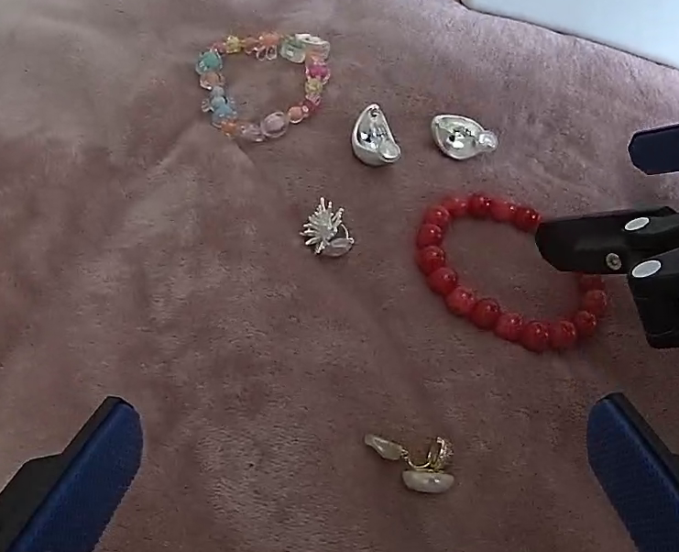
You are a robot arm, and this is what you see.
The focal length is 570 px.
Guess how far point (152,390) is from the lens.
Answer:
I'd say 0.163 meters.
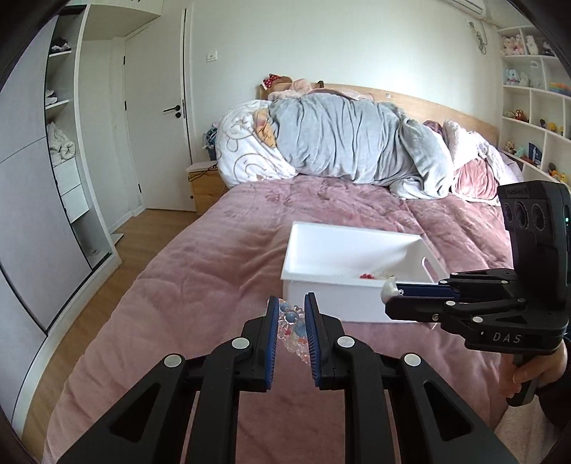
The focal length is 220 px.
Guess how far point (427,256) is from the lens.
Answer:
I'd say 0.385 meters.
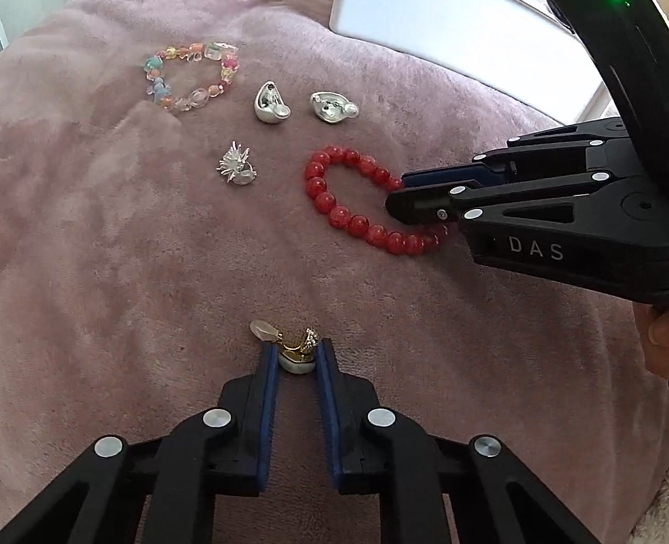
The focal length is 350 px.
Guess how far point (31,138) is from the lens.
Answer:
I'd say 0.131 meters.
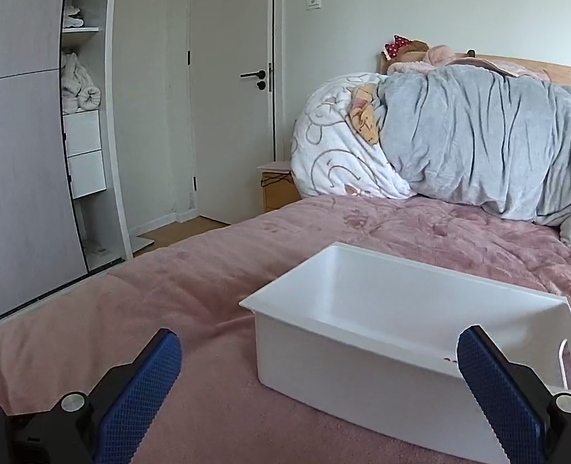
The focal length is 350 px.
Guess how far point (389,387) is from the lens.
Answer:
I'd say 0.228 meters.
